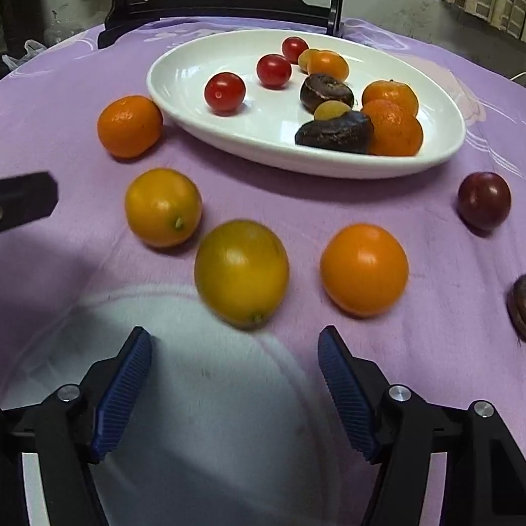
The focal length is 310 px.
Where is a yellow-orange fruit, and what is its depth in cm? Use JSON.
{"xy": [163, 207], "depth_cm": 13.0}
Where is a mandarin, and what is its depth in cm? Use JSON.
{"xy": [129, 126], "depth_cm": 17.6}
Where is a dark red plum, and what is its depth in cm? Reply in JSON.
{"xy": [484, 201], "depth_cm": 14.0}
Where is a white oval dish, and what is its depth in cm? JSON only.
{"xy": [194, 80], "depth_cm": 24.5}
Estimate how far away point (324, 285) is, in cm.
12.7
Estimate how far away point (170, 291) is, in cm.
13.8
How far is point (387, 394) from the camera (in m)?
0.071
